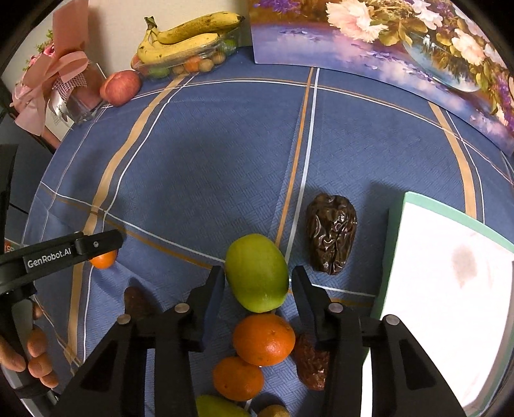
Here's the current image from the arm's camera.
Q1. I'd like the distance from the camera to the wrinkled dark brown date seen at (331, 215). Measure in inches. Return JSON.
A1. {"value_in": 4.5}

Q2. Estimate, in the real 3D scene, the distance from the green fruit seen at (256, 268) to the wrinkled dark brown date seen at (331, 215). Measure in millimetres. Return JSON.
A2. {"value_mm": 55}

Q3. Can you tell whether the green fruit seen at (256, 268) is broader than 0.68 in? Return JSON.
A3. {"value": true}

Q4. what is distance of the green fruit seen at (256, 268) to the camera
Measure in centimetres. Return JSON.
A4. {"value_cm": 10.6}

